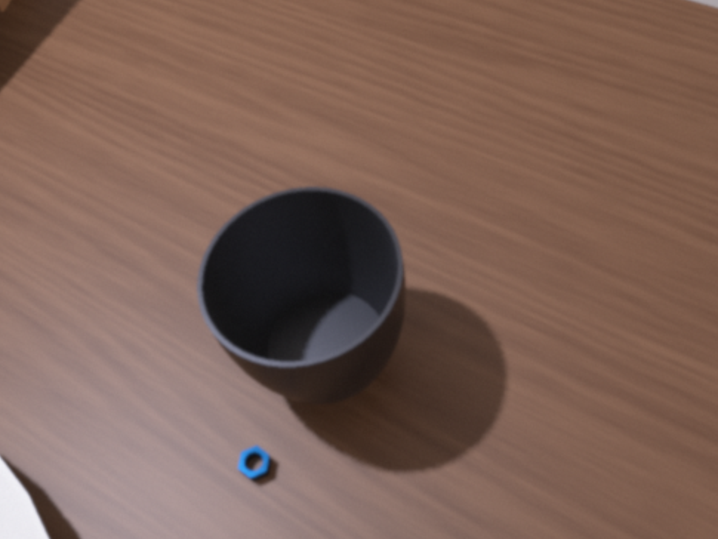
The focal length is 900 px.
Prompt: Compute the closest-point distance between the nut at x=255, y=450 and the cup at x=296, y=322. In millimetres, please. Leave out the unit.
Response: 19

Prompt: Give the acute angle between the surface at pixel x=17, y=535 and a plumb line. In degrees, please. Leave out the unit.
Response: 66

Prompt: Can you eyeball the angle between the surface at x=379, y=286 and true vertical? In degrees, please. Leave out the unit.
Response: 17

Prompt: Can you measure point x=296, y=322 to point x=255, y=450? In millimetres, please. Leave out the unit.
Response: 48

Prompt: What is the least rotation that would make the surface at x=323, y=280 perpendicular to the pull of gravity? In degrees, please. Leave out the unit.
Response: 68

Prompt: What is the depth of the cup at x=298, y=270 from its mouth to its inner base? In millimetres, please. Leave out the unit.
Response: 49

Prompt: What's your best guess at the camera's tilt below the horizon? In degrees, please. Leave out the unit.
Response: 57

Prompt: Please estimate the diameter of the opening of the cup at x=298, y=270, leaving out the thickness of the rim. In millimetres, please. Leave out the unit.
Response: 61

